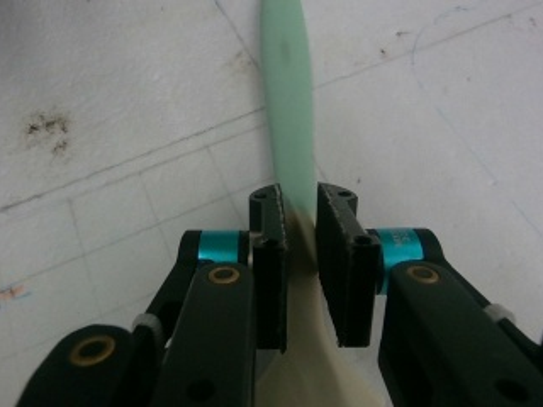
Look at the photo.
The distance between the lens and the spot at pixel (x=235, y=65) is 13.9 cm.
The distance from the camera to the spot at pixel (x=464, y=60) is 13.9 cm.
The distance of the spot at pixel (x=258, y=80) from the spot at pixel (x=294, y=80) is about 1.4 cm.
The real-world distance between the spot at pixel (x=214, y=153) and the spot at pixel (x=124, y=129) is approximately 3.3 cm.
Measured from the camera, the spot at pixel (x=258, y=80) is 13.6 cm away.
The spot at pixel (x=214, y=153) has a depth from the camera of 12.2 cm.
